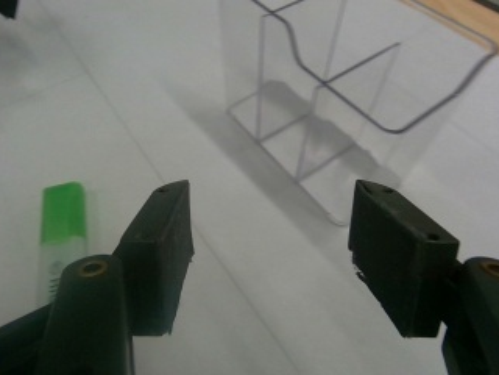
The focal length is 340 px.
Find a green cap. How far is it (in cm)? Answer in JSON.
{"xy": [63, 199], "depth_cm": 20.3}
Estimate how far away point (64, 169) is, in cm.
23.4
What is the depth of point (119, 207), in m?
0.22
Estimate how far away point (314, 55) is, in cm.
20.8
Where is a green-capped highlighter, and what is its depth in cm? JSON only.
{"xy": [63, 249], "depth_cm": 18.6}
